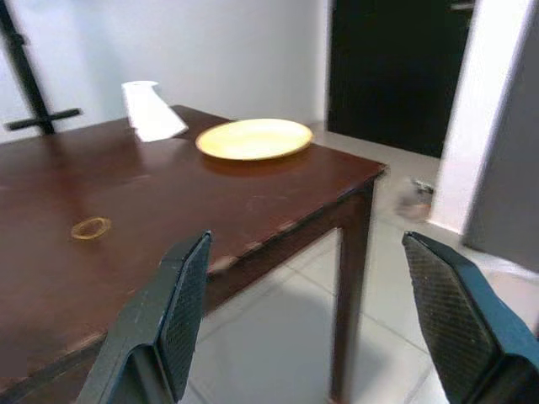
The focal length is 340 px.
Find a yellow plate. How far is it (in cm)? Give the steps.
Pixel: (281, 132)
Edge pixels: (196, 142), (311, 136)
Size in pixels = √((311 − 196)² + (142 − 136)²) = 115 px
True size ≈ 21.3 cm
Depth = focal length × true size ÷ size in pixels = 340 × 21.3 ÷ 115 = 63.0 cm
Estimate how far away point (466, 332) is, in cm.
7.4
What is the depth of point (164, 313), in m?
0.07
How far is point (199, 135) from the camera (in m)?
0.70
